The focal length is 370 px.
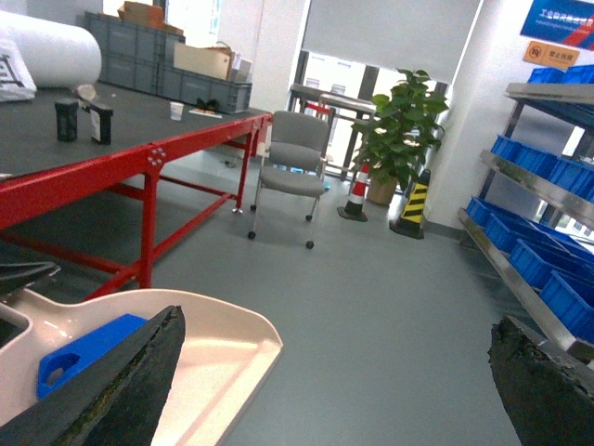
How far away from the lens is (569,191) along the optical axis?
1.963 m

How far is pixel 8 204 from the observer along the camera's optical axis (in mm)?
885

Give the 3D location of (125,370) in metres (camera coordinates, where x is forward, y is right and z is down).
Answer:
(0.074, -0.035, 0.028)

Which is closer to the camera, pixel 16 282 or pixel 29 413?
pixel 29 413

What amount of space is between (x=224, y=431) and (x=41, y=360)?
15.4 cm

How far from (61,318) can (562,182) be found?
2451 millimetres

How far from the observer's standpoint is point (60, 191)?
102.6 cm

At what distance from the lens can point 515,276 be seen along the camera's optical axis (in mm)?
2240

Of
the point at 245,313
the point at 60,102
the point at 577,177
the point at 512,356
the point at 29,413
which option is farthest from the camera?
the point at 577,177

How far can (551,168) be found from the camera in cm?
229.1

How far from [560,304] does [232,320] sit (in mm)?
2032

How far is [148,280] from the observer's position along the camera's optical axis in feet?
5.741

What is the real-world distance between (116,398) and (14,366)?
0.273 m

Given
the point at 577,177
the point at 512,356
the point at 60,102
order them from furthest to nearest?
the point at 577,177 > the point at 60,102 > the point at 512,356

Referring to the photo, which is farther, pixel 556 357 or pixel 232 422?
pixel 232 422

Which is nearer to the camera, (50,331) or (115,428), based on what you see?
(115,428)

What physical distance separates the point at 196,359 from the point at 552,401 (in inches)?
12.87

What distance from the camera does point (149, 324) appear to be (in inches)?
3.65

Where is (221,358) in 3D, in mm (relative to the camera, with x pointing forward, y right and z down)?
(354, -79, 122)

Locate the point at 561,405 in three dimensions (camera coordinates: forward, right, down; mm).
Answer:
(75, 52, 36)

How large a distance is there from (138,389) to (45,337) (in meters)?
0.298

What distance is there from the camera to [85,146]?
4.140ft

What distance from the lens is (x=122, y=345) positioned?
0.090 meters
